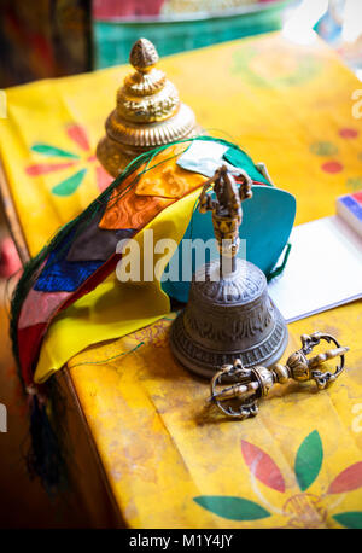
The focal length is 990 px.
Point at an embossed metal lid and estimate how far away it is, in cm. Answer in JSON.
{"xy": [144, 112], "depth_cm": 96.7}
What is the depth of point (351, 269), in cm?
92.6
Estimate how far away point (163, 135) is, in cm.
97.3
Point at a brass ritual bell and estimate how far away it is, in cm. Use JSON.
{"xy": [228, 296], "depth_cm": 81.8}
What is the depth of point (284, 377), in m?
0.815
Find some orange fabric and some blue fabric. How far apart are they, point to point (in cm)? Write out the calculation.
Orange fabric: at (150, 191), depth ≈ 87.6 cm
Blue fabric: at (252, 230), depth ≈ 89.5 cm
Gap across the image ≈ 9.8 cm
Depth gap = 89.5 − 87.6 = 1.9 cm
Straight-line distance = √(gap across the image² + depth gap²) = √(9.8² + 1.9²) = 10.0 cm
